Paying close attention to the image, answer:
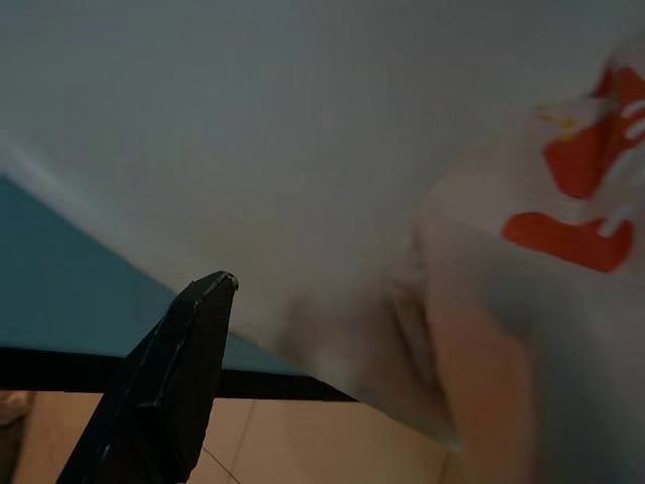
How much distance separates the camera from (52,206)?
189 millimetres

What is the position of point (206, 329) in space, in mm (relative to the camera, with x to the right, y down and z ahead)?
(-26, 19, 89)

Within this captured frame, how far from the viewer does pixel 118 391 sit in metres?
0.072

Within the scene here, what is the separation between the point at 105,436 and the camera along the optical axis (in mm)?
66

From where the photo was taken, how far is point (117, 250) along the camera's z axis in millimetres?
195

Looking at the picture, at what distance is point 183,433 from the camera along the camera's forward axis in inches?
3.05

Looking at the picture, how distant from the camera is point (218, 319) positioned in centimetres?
9.7

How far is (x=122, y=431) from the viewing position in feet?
0.222

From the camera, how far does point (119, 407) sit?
6.9 cm

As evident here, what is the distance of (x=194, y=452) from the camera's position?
82 millimetres
